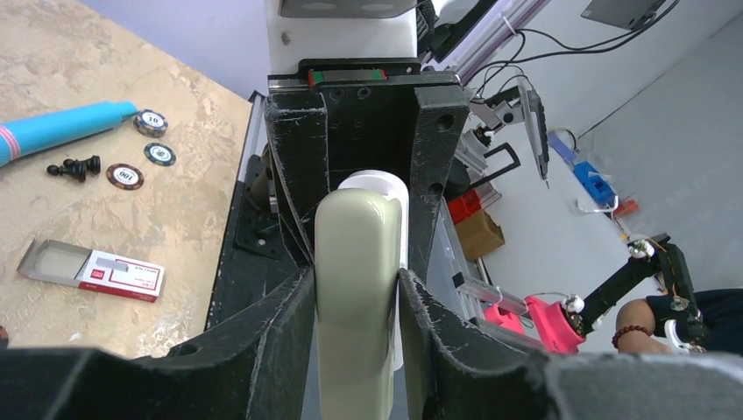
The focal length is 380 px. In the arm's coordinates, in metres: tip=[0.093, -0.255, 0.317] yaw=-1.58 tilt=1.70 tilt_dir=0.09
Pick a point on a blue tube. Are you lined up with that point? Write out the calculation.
Blue tube: pixel (31, 135)
Where the gripper would land if lowered vertically: (357, 274)
Gap right in the picture ≈ -0.226 m
Gap up in the picture ≈ 0.247 m
Picture right, in the arm's axes = (cos(yaw), sin(yaw)) = (cos(-1.58), sin(-1.58)) = (-0.009, -1.000)
Picture up, in the arm's axes = (-sin(yaw), cos(yaw)) = (1.000, -0.009)
Move = gap right × picture right + gap up × picture up = -0.226 × (-0.009, -1.000) + 0.247 × (1.000, -0.009) = (0.249, 0.224) m
Goal = tip + move = (0.093, -0.255) + (0.249, 0.224) = (0.342, -0.031) m
Length of the move = √(0.249² + 0.224²) = 0.335 m
Lined up (within 0.02 m)? 0.335 ≥ 0.02, so no
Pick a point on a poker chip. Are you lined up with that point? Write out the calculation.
Poker chip: pixel (124, 175)
Where the gripper would land if lowered vertically: (357, 274)
Gap right in the picture ≈ -0.147 m
Gap up in the picture ≈ 0.288 m
Picture right, in the arm's axes = (cos(yaw), sin(yaw)) = (cos(-1.58), sin(-1.58)) = (-0.009, -1.000)
Picture up, in the arm's axes = (-sin(yaw), cos(yaw)) = (1.000, -0.009)
Move = gap right × picture right + gap up × picture up = -0.147 × (-0.009, -1.000) + 0.288 × (1.000, -0.009) = (0.289, 0.144) m
Goal = tip + move = (0.093, -0.255) + (0.289, 0.144) = (0.382, -0.111) m
Length of the move = √(0.289² + 0.144²) = 0.323 m
Lined up (within 0.02 m)? 0.323 ≥ 0.02, so no
